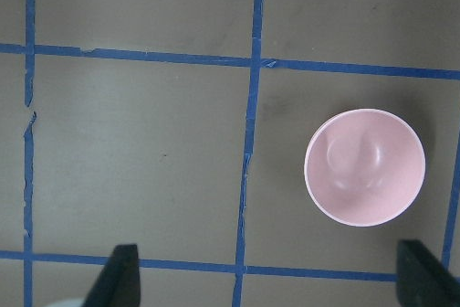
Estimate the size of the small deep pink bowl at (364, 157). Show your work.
True span ≈ 11.8 cm
Edges: (304, 167), (424, 167)
Span in pixels = 424 − 304 = 120 px
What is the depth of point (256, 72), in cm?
46.0
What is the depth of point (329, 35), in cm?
45.5
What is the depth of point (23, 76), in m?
0.46
